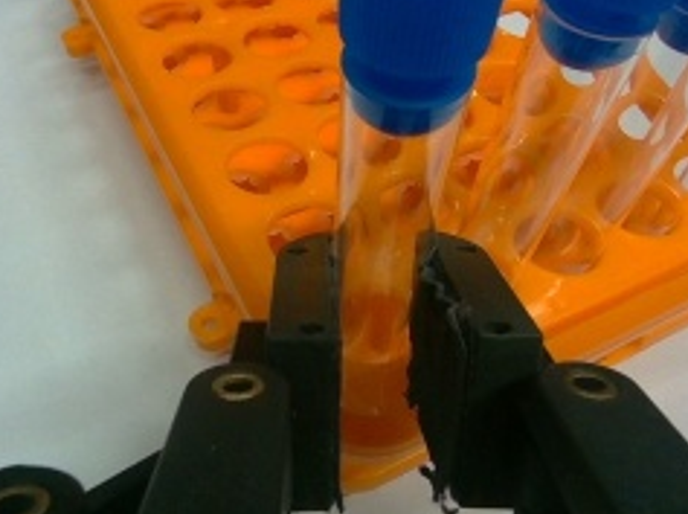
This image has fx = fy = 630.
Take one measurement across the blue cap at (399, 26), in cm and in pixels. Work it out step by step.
Physical size: about 1.4 cm
Edges: (341, 26), (494, 26)
Apparent size = 494 - 341 = 153 px
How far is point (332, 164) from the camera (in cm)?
14.3
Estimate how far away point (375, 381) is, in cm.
9.6
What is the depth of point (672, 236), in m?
0.131
